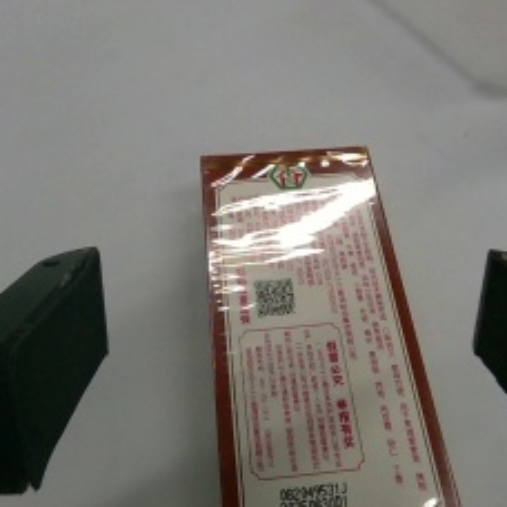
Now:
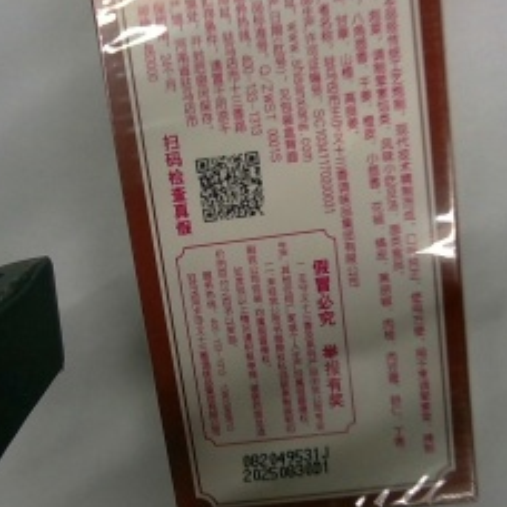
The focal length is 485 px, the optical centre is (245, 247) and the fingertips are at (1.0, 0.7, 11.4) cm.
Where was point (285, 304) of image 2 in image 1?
[310, 370]
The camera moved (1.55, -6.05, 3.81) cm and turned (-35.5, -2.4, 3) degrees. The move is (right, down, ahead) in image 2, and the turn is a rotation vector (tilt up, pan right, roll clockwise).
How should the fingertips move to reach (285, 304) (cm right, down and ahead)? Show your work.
Same point in image 1: (310, 370)
Lens distortion: small
Corrected for the turn = (310, 370) rotated by (35.5, 2.4, -3) degrees = (333, 54)
Parallax in y = 54 - 304 = -250 px
Pixels from centre = 54 - 247 = -193 px
Depth = (focal length * move down - pixels from centre * move ahead) / parallax = (485 * (-6.05) - (-193) * 3.81) / (-250) = (-2934.25 - (-735.33)) / (-250) = -2198.92 / (-250) = 8.8 cm
Right of the camera = (x - centre x) * depth / focal length = (285 - 245) * 8.8 / 485 = 0.7 cm
Down from the camera = (y - centre y) * depth / focal length = (304 - 247) * 8.8 / 485 = 1.0 cm
Offset = (right, down, depth) - fingertips = (0.7, 1.0, 8.8) - (1.0, 0.7, 11.4) = (-0.3, 0.3, -2.6) cm
Between the fingers? maybe
